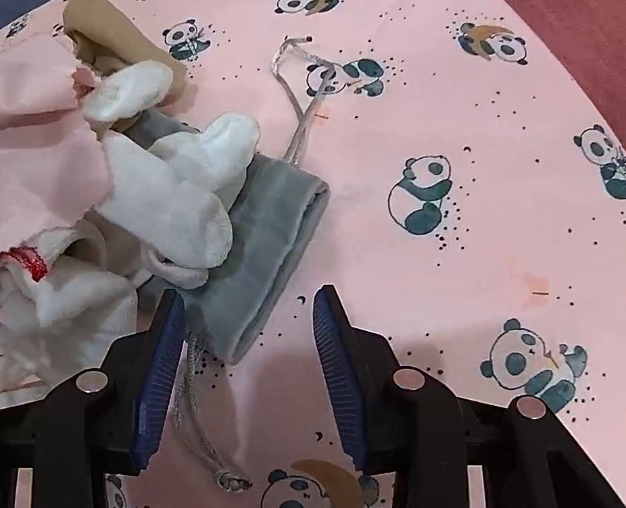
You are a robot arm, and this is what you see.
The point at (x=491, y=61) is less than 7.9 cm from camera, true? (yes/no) No
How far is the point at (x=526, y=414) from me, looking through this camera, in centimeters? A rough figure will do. Around 7 cm
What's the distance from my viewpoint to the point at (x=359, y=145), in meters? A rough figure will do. Around 0.15 m
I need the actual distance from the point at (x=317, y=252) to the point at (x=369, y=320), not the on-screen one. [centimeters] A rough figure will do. Around 3 cm
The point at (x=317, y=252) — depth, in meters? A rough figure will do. Around 0.14 m
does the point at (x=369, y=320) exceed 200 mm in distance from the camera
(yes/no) No
